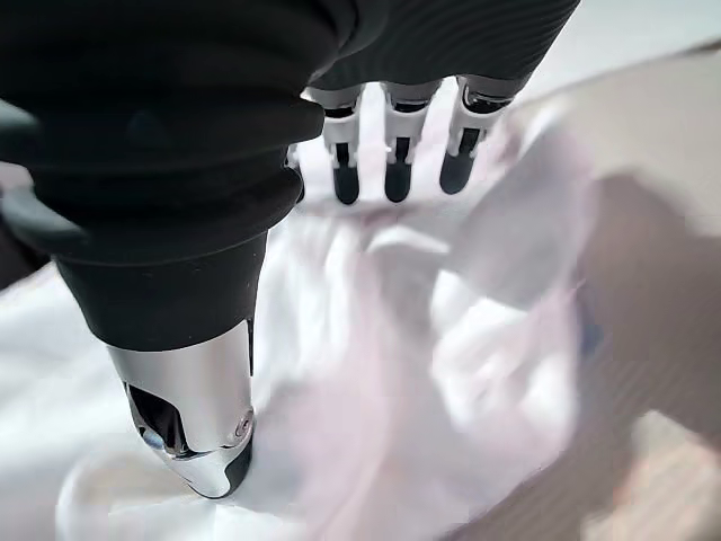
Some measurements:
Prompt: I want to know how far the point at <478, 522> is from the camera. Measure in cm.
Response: 10.0 cm.

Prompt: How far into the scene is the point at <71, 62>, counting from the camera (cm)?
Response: 4.0 cm.

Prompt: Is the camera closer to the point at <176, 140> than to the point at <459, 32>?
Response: Yep.

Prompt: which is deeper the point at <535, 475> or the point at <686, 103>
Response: The point at <686, 103>.

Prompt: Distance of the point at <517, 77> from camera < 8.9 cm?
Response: Nope.

